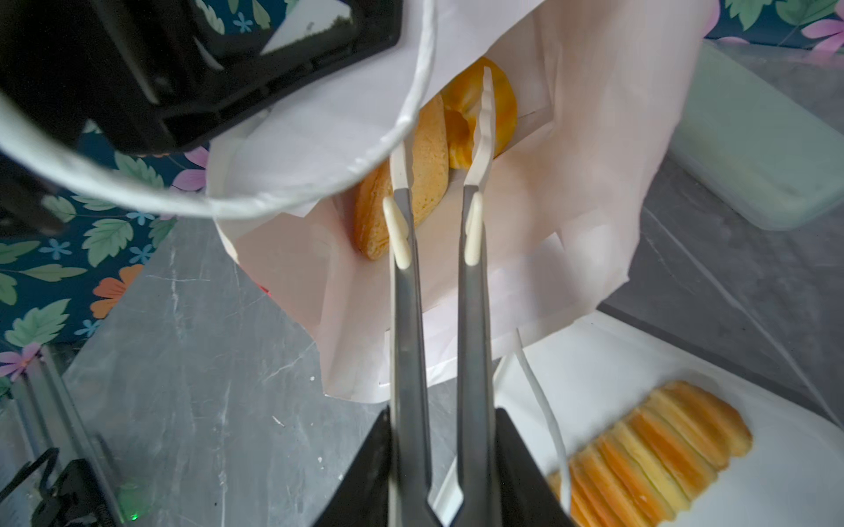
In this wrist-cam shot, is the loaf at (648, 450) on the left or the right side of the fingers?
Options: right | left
right
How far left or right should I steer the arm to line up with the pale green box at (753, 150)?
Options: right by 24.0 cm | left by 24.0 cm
right by 24.0 cm
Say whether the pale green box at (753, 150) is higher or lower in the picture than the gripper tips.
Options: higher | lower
higher
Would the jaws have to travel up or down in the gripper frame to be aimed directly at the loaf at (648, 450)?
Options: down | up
down
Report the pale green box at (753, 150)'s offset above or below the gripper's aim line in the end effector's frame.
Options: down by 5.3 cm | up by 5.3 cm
up by 5.3 cm
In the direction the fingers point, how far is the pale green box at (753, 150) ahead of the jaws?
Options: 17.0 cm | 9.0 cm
17.0 cm
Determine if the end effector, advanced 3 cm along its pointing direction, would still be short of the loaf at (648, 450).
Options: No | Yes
Yes
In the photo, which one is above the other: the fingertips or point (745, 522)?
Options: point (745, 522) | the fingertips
the fingertips
